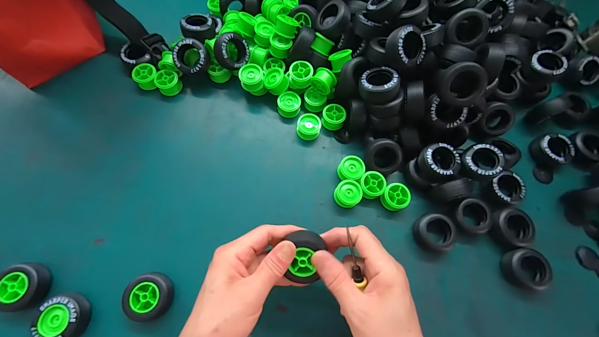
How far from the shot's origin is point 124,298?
287 mm

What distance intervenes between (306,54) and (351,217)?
0.790 ft

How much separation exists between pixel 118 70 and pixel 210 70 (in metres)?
0.147

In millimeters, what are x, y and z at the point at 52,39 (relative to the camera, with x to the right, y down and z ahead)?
(-348, -182, 368)

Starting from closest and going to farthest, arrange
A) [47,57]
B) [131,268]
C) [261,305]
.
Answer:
[261,305] → [131,268] → [47,57]

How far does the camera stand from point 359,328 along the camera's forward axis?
207mm

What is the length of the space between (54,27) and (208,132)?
0.822 ft

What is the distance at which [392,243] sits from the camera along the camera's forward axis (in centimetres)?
34.8

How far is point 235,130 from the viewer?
386mm

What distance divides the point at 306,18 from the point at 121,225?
1.265 ft

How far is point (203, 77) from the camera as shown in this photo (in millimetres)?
418

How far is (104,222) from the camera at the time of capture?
34.0cm

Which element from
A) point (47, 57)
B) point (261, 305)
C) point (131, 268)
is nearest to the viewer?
point (261, 305)

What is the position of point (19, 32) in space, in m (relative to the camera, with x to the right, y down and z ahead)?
(-0.361, -0.175, 0.336)

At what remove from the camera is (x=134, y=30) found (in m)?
0.398

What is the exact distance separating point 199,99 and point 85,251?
25.2cm

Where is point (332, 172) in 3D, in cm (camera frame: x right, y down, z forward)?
(4.7, 0.6, 37.2)

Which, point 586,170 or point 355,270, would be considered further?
point 586,170

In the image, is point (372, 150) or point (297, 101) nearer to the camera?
point (372, 150)

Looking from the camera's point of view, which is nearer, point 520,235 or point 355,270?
point 355,270

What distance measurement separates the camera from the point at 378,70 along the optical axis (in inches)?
13.06

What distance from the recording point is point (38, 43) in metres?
0.358

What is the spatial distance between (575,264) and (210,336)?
45.0 centimetres
